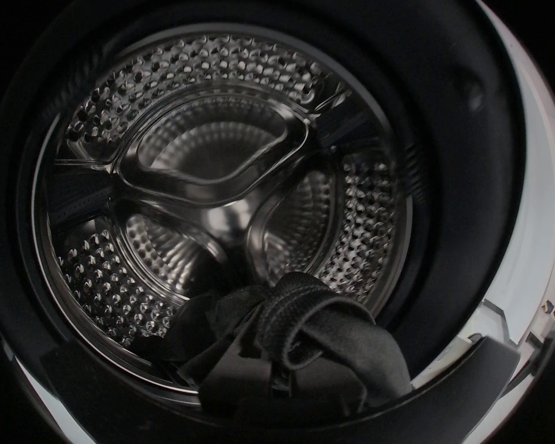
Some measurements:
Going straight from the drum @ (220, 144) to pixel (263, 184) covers 4 inches.
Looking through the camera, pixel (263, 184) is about 10 inches away.
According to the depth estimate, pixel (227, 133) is 10 inches from the camera.
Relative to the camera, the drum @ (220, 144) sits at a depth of 10 inches.
